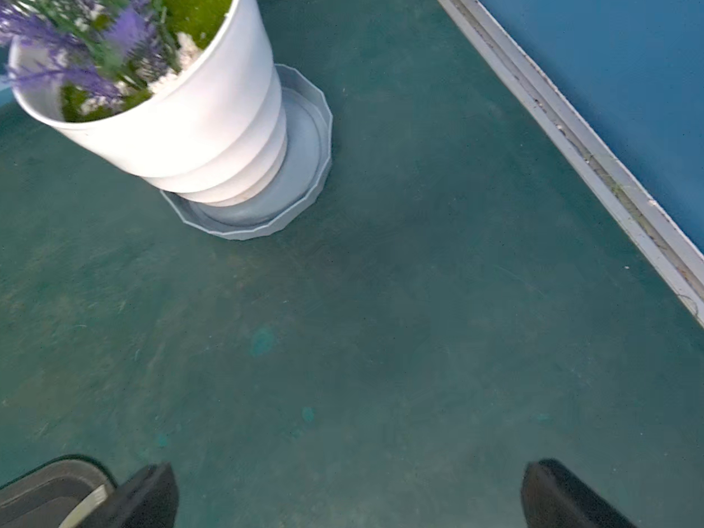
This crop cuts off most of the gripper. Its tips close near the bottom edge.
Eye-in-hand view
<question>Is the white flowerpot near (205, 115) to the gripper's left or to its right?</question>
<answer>left</answer>
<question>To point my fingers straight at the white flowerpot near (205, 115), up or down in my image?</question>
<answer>up</answer>
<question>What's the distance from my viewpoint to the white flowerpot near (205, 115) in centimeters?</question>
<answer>18.6</answer>
